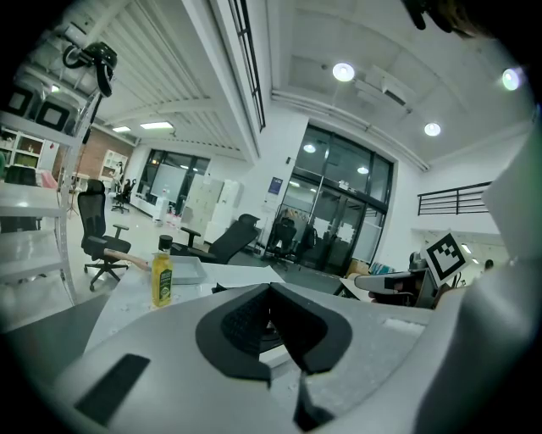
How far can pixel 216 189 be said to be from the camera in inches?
121.05

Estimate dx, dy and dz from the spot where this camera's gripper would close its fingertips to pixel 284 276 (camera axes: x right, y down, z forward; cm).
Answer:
(29.7, 116.5, 246.9)

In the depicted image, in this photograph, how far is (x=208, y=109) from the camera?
5.330 ft

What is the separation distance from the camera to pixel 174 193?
376.9 centimetres

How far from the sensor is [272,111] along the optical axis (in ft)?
11.378

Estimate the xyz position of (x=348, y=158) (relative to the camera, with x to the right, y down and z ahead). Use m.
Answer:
(2.660, -2.073, 3.704)

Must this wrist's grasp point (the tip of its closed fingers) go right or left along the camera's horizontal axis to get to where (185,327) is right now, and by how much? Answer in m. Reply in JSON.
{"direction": "left", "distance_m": 0.053}

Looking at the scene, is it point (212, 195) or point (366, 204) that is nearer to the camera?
point (212, 195)

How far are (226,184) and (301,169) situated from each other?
7.054 feet

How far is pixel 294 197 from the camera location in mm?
3605

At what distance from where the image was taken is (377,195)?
3.681 meters

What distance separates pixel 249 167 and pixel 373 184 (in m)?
4.223

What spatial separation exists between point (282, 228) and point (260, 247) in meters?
0.929

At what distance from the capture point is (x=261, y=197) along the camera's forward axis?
3.418 metres

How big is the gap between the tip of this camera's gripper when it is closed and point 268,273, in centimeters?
66.3

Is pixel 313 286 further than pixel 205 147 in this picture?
No

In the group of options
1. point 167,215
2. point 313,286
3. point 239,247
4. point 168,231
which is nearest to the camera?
point 239,247

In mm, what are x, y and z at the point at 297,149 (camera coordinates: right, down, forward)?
(818, -2047, 3449)

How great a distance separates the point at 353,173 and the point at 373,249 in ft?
8.752

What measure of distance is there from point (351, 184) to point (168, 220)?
5.936 metres

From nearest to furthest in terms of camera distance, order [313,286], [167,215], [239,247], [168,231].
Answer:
[239,247] < [313,286] < [168,231] < [167,215]

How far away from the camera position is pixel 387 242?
3259mm

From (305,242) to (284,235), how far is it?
3.175 ft

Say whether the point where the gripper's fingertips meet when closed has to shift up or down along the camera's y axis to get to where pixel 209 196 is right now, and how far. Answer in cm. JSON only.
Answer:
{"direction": "up", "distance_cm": 64.2}

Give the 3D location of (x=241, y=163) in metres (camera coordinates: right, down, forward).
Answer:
(-0.798, -1.606, 3.451)

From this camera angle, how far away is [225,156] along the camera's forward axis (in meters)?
3.466

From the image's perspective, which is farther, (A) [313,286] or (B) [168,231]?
(B) [168,231]
